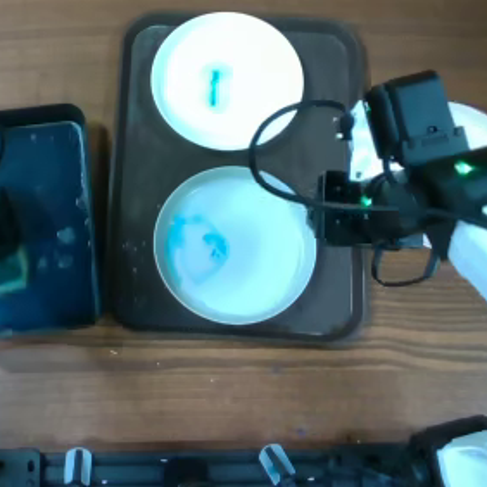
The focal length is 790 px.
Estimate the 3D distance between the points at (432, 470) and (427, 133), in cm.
30.7
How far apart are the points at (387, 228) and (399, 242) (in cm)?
6.3
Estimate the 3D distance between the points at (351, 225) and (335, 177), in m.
0.046
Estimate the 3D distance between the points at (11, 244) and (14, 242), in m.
0.004
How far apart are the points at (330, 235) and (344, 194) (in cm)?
4.1
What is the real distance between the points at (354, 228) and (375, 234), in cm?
2.5
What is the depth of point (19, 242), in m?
0.800
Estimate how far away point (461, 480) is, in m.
0.647
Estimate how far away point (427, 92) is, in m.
0.609
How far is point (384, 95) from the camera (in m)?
0.631
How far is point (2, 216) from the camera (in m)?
0.807
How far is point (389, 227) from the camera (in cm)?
66.5
